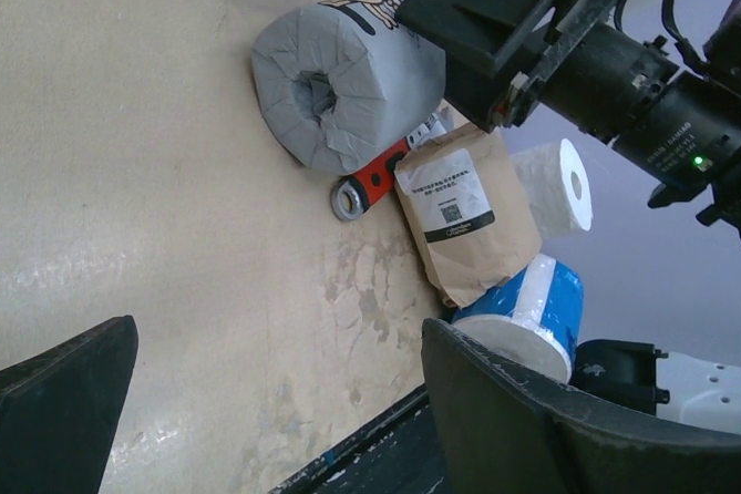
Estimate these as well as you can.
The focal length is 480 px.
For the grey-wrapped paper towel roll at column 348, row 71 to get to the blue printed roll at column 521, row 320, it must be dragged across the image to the right.
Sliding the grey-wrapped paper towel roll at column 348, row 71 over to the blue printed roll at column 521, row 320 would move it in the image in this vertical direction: down.
